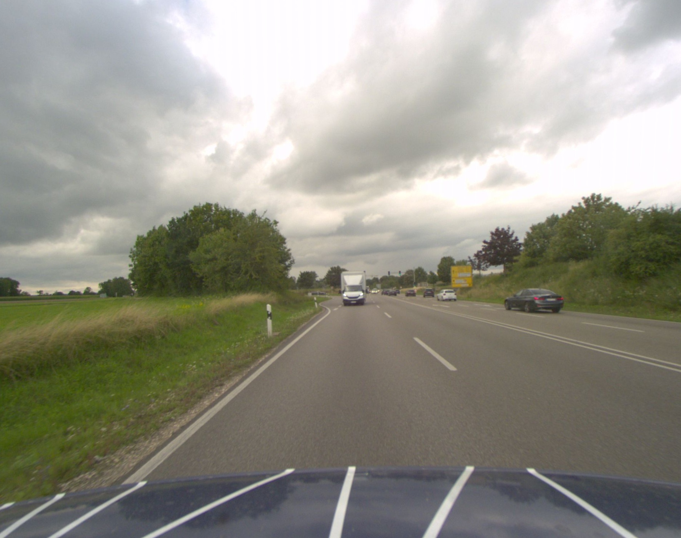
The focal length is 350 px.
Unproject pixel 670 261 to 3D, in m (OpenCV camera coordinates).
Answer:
(20.24, -0.43, 20.75)

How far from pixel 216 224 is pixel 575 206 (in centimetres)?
4088

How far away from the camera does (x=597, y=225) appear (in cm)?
3859

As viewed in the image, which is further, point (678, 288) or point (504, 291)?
point (504, 291)

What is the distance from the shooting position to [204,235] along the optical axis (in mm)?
38852

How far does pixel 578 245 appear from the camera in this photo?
1595 inches

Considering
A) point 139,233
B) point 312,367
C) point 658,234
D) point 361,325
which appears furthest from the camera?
point 139,233

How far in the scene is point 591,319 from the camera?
1592 centimetres

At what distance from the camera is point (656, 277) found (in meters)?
20.9

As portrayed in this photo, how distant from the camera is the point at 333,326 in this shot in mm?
14971

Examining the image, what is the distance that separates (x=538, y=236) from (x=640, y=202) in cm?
1959

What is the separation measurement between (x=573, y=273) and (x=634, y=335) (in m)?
24.7

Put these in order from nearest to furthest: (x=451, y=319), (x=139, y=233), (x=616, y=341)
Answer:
(x=616, y=341) < (x=451, y=319) < (x=139, y=233)

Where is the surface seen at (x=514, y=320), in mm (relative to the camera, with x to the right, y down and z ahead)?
(8220, 2454, 16041)

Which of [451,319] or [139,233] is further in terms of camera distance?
[139,233]

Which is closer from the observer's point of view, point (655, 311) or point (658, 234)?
point (655, 311)

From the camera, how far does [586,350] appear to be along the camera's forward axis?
8484 mm

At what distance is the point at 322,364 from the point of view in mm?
7590

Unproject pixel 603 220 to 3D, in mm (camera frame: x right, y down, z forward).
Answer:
(26845, -4886, 34996)

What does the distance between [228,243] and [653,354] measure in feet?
102

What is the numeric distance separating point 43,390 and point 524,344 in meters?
10.7

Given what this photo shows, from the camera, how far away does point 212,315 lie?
14.0 meters

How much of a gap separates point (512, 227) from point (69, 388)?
176 ft
